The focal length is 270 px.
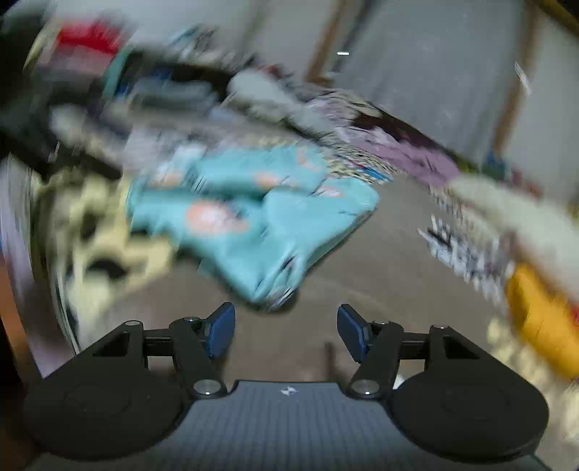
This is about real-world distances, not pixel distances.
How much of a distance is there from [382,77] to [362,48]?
0.281 metres

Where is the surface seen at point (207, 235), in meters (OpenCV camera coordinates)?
(-0.060, -0.007, 0.199)

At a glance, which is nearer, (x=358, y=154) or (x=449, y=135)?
(x=358, y=154)

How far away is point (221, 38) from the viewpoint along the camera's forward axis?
171.2cm

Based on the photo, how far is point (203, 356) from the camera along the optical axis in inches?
2.71

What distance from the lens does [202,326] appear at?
9.6 cm

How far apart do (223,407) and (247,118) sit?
100.8 cm

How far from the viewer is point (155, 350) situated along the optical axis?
81mm

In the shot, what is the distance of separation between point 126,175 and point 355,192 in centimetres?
32.8

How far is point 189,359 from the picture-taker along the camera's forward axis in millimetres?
66

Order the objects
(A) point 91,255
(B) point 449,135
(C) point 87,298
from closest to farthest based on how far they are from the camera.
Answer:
(C) point 87,298, (A) point 91,255, (B) point 449,135

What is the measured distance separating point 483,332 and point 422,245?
0.190m

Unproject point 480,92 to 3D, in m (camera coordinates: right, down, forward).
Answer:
(1.209, -0.948, 1.148)

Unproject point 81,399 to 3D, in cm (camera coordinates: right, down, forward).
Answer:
(-4.7, 3.6, 4.0)

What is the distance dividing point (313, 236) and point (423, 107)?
1687mm

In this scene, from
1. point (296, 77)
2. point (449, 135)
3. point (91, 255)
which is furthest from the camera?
point (296, 77)

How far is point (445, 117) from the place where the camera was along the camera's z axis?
1350 millimetres

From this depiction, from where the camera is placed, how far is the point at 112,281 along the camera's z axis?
153 mm

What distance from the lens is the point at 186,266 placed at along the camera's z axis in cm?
19.0

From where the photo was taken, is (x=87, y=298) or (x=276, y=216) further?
(x=276, y=216)

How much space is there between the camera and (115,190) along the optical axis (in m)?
0.232

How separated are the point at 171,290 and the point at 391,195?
0.585 metres

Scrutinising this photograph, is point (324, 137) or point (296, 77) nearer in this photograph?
point (324, 137)
